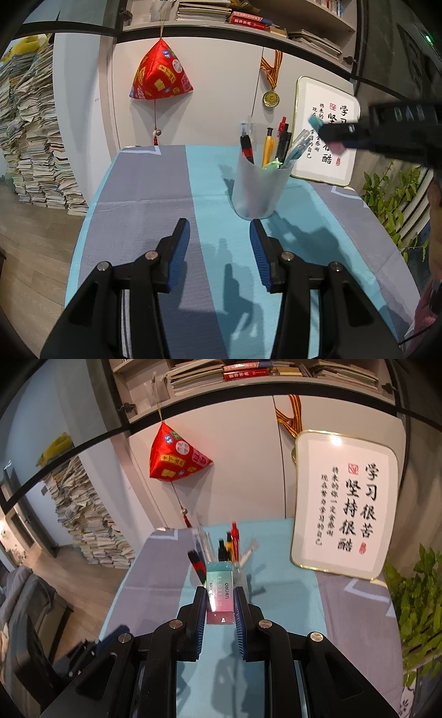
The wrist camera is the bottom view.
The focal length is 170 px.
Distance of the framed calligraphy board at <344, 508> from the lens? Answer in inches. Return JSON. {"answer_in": 8.5}
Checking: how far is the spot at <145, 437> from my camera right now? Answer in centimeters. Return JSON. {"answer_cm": 46.7}
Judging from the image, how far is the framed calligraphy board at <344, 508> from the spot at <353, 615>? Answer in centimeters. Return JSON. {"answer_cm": 17.5}
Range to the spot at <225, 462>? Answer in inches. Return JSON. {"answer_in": 20.1}
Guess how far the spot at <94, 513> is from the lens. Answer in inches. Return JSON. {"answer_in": 33.1}
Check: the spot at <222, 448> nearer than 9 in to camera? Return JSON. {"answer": false}
